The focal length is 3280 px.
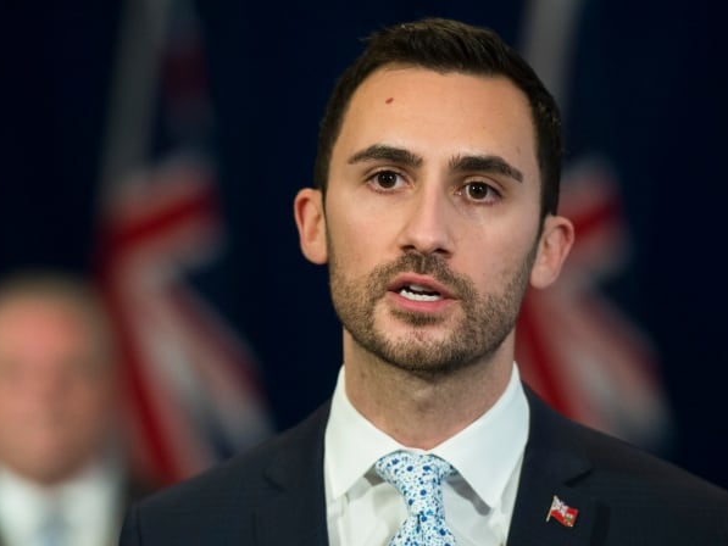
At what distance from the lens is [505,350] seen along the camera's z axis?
4927 mm

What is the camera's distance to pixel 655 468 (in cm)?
495

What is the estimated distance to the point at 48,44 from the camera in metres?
9.15

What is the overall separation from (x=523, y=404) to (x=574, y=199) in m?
3.69

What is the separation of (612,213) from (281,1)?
115cm

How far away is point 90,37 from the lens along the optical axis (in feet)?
30.2

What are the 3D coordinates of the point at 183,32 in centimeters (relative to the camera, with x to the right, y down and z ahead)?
(-50, -67, 917)

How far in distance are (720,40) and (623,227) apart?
1.83ft

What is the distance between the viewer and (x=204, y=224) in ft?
30.1

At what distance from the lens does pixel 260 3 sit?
9131mm

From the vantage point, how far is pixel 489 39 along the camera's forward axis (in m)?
5.06

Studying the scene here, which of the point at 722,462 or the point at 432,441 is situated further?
the point at 722,462

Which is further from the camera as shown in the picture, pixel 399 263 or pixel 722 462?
pixel 722 462

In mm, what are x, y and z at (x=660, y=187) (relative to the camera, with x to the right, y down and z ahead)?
(784, -227, 8685)

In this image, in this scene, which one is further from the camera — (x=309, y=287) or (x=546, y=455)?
(x=309, y=287)

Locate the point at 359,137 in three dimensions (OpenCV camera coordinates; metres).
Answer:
(-0.01, -0.20, 4.94)

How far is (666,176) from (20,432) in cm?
205

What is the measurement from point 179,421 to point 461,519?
14.2 ft

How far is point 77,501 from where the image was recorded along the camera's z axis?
7.60 meters

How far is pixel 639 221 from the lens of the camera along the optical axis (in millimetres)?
8739

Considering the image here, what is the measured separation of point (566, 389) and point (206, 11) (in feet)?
4.85
